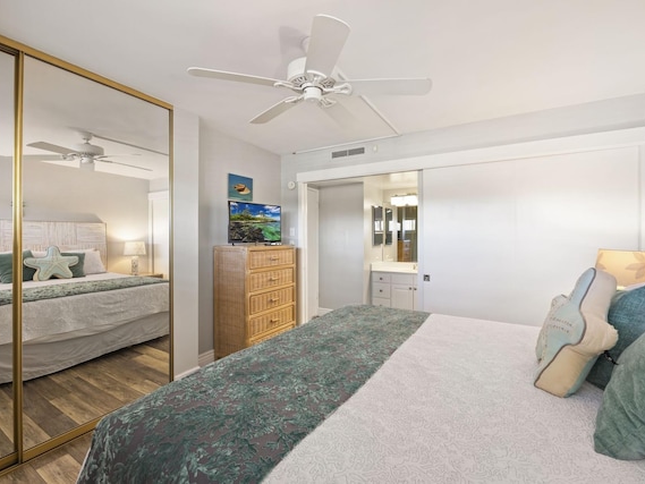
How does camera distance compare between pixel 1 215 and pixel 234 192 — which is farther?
pixel 234 192

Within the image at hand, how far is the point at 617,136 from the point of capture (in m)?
2.39

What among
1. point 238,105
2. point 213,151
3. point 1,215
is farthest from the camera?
point 213,151

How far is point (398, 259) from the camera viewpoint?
5.05 m

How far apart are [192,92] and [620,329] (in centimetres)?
291

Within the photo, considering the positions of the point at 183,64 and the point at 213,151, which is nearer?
the point at 183,64

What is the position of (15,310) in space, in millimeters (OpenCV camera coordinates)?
(-1821, 403, 1784)

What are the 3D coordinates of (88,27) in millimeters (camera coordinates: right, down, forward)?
(-1301, -1194, 1673)

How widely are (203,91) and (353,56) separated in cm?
122

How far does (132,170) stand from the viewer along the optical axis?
2.36 metres

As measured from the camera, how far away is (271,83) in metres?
1.67

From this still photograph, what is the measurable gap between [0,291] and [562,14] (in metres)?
3.46

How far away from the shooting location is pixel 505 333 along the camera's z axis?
5.75ft

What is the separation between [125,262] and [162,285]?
1.19ft

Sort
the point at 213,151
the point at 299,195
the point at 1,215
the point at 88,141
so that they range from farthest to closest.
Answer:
the point at 299,195, the point at 213,151, the point at 88,141, the point at 1,215

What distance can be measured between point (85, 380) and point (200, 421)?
181cm

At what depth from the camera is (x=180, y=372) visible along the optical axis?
2.74 metres

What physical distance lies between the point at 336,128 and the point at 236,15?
5.61 feet

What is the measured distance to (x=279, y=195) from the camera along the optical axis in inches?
167

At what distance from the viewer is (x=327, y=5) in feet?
4.90

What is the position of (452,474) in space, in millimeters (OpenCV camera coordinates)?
(321, 573, 731)

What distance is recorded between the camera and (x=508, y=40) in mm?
1750
